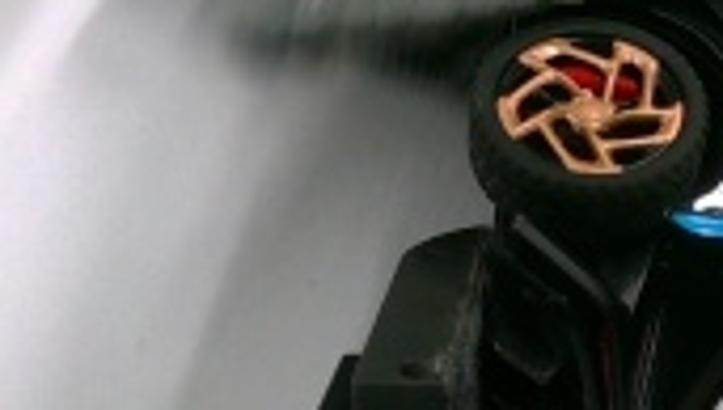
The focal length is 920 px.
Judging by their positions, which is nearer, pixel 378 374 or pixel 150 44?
pixel 378 374

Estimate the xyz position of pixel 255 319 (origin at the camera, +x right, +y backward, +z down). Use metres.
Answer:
(-0.015, -0.147, 0.018)

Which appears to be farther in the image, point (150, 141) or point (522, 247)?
point (150, 141)

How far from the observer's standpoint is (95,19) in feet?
0.621

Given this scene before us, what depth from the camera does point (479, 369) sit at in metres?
0.083

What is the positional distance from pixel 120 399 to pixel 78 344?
12mm

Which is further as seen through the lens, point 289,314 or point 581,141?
point 289,314

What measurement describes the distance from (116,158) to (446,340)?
107 millimetres

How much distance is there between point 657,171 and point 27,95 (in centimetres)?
13.8

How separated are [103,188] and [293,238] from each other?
3.4 centimetres

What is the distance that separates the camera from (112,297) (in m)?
0.151

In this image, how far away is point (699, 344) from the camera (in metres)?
0.074

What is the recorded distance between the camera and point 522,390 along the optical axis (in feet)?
0.278

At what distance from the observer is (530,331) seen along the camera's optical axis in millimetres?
81

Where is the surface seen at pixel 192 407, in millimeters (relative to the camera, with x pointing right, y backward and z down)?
(-23, -139, 29)

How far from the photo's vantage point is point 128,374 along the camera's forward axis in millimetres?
143

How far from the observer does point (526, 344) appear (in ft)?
0.267

